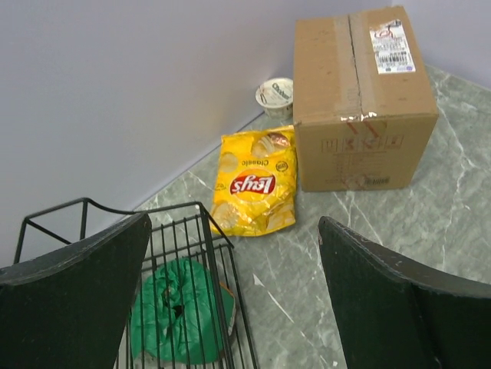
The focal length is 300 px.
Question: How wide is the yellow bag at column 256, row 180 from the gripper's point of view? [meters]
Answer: 0.155 meters

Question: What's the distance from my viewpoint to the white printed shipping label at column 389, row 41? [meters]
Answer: 0.463 meters

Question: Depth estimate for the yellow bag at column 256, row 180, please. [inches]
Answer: 22.5 inches

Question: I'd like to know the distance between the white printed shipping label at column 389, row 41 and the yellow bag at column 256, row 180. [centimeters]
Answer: 31.4 centimeters

